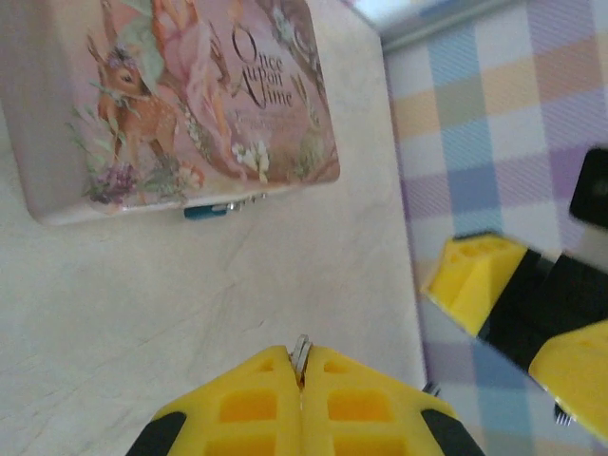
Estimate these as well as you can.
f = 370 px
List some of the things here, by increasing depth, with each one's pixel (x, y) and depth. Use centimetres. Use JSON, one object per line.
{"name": "pink storybook box", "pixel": [110, 106], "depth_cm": 18.2}
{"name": "plaid cloth", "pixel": [497, 117], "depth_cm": 70.3}

